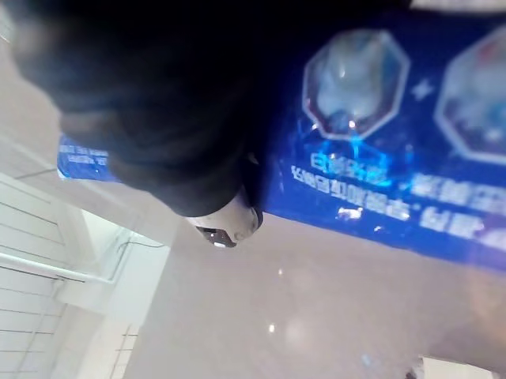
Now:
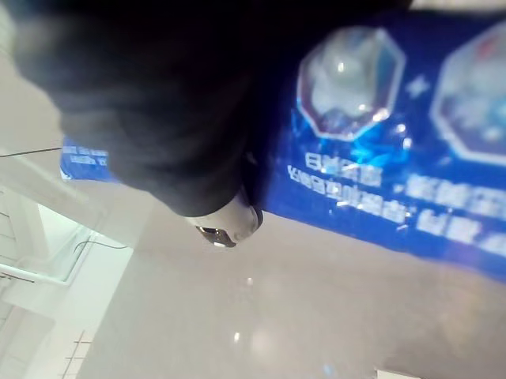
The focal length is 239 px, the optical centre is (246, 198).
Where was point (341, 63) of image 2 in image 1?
moved
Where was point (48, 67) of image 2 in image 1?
on the gripper
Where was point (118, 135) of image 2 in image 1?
on the gripper
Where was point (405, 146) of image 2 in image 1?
moved
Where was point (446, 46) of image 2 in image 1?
on the gripper
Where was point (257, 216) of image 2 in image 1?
on the gripper
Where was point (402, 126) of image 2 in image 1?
moved
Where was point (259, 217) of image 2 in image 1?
on the gripper
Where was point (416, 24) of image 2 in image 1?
on the gripper
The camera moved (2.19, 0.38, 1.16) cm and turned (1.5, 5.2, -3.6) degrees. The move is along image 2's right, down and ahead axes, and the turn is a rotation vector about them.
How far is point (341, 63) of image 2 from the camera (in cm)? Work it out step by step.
Match in image 1: it moved, so can't triangulate
Depth by eye ~ 5.7 cm
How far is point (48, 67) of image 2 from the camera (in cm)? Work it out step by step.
Match in image 1: it moves with the camera, so can't triangulate
Depth by eye ~ 5.0 cm
